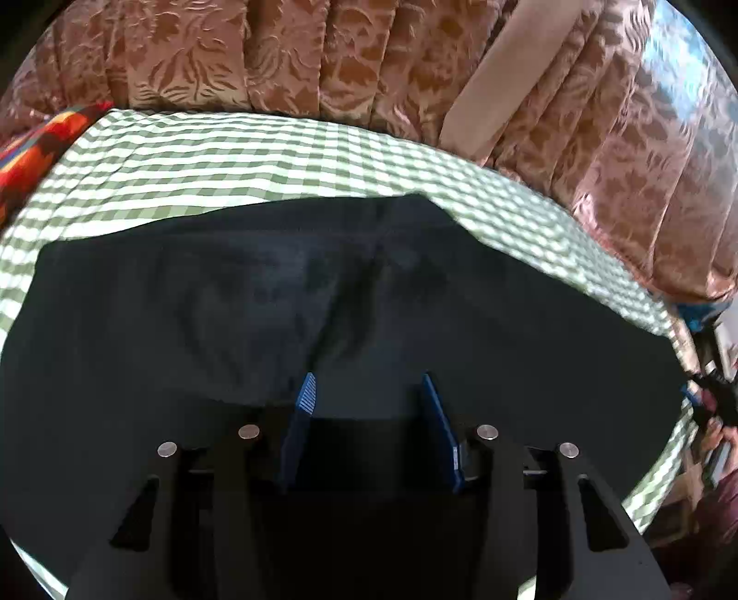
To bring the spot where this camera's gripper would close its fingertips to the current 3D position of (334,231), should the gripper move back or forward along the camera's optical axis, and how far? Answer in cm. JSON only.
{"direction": "forward", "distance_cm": 3.2}

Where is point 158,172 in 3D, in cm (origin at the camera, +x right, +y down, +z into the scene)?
(-20.3, -13.1, 19.4)

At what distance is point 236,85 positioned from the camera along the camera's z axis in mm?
272

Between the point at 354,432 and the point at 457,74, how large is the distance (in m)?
0.430

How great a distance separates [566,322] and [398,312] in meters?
0.145

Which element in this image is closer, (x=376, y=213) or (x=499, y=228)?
(x=376, y=213)

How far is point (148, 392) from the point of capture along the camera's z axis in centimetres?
9.6

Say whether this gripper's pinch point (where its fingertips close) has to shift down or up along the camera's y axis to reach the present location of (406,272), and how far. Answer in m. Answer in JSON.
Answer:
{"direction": "up", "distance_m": 0.055}

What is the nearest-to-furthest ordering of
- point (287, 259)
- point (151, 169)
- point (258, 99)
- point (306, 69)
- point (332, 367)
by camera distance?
point (332, 367) < point (287, 259) < point (151, 169) < point (306, 69) < point (258, 99)

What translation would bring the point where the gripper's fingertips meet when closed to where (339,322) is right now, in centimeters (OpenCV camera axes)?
(-1.4, -2.8, 0.8)

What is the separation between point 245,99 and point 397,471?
460 millimetres

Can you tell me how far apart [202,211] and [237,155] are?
0.326ft

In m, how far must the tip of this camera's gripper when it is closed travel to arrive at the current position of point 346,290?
0.049

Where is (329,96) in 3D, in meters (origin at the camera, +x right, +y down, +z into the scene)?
(-0.055, -0.293, 0.312)

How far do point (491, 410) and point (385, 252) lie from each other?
0.107 metres

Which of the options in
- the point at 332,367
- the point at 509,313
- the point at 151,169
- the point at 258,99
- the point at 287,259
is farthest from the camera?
the point at 258,99

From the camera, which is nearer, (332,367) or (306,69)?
(332,367)

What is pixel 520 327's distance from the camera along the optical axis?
0.170 m

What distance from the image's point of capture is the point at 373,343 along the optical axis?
13.8 centimetres

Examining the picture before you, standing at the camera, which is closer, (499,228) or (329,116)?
(499,228)

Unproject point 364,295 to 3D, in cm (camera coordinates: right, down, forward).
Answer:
(-0.3, -0.7, 14.8)

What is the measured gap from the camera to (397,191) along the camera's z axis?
0.266m

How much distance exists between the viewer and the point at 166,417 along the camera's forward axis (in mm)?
93

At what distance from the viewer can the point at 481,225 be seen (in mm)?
279

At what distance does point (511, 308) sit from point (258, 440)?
0.169 meters

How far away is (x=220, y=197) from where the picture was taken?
0.189 metres

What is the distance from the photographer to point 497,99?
0.983 feet
